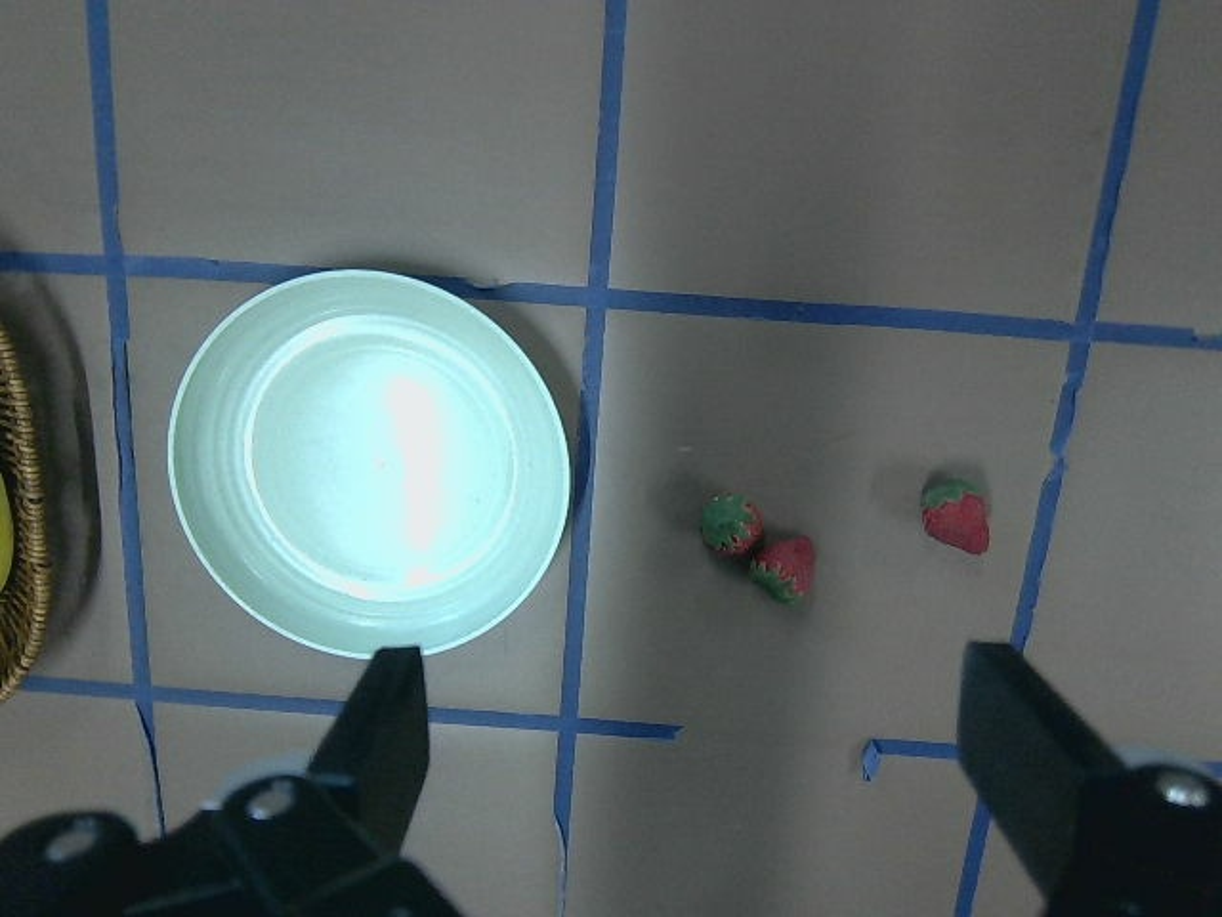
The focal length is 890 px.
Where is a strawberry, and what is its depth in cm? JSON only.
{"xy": [951, 505], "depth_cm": 43.1}
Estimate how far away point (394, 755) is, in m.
0.12
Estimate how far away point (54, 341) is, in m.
0.45
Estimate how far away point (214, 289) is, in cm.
43.8
